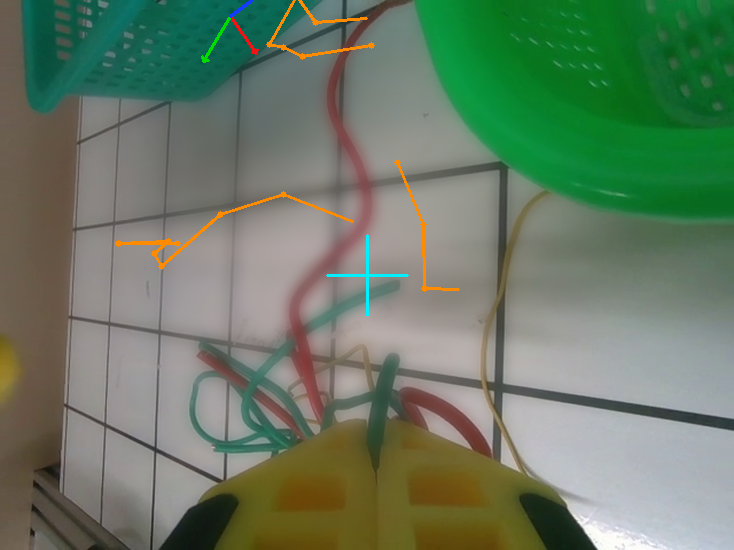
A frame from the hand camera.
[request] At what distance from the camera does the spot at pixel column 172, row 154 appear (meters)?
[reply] It's 0.384 metres away.
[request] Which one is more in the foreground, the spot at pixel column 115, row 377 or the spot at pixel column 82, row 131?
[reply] The spot at pixel column 115, row 377 is closer to the camera.
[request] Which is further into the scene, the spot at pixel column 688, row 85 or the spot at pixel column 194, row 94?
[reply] I'd go with the spot at pixel column 194, row 94.
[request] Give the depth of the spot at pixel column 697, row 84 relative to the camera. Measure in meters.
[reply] Approximately 0.158 metres.
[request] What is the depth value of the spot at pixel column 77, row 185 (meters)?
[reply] 0.513 metres from the camera.
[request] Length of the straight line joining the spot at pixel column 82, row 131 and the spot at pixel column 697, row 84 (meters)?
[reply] My estimate is 0.574 metres.
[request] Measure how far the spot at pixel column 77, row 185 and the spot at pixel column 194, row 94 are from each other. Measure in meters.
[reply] About 0.266 metres.
